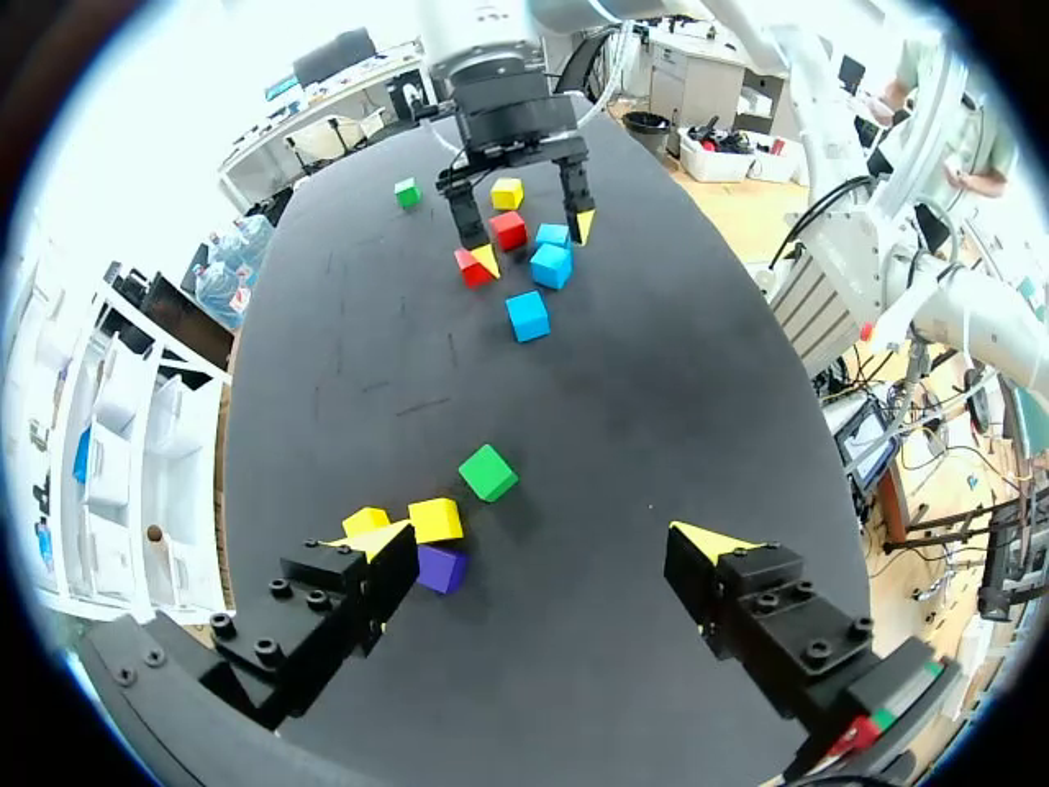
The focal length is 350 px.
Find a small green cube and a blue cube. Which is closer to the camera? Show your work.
Small green cube: at (485, 471), depth ~ 24.7 cm
Blue cube: at (530, 318), depth ~ 28.9 cm
Comparison: 24.7 < 28.9
Closer: small green cube
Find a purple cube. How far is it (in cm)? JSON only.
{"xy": [443, 569], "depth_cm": 22.2}
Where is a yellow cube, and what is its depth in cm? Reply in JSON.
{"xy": [508, 192], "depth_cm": 36.2}
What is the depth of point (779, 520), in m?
0.231
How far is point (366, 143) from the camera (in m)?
1.462
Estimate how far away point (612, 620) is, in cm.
22.1
